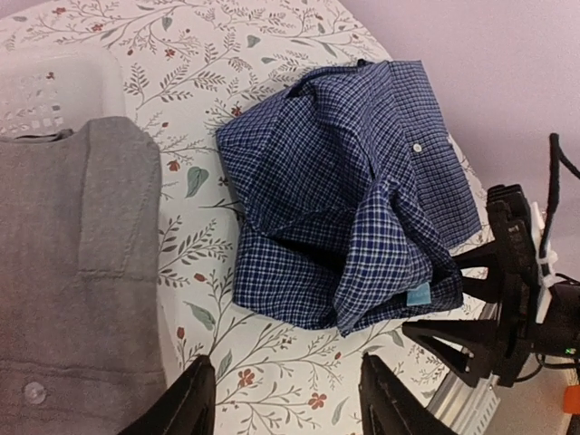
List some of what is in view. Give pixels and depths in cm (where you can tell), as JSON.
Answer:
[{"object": "plain grey cloth shirt", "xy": [72, 272], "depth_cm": 11.4}, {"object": "dark blue checked shirt", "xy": [353, 217]}]

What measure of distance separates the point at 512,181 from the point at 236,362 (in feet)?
1.88

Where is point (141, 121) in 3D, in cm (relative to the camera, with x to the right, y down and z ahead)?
(-14.2, -8.9, 27.0)

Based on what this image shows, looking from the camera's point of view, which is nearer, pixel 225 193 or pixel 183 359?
pixel 183 359

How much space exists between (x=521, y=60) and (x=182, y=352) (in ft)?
2.04

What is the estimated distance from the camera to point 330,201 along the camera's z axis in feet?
0.98

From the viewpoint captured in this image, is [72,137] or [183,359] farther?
[183,359]

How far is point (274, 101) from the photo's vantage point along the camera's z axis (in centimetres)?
29.1

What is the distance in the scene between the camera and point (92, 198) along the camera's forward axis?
0.12m

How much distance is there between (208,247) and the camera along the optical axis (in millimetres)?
260

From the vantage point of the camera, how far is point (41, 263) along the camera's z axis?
0.387 ft

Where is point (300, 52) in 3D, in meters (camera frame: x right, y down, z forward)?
(0.019, -0.231, 0.402)

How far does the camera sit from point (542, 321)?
15.6 centimetres

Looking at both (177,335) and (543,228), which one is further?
(177,335)

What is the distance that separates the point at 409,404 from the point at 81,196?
0.15 meters

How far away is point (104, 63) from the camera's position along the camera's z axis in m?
0.27

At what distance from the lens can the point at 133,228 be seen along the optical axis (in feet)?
0.40

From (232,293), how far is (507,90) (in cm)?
54.4
